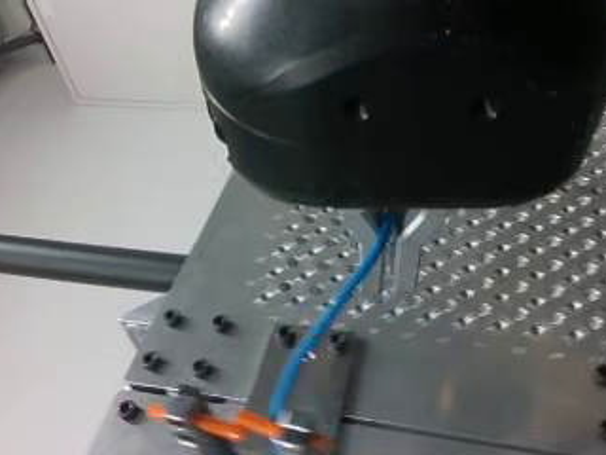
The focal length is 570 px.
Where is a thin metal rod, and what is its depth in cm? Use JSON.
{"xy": [89, 264], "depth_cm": 42.6}
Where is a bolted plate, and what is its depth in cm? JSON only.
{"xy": [578, 279], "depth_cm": 34.4}
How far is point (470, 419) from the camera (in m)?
0.290
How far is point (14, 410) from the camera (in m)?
1.140
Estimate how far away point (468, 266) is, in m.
0.359
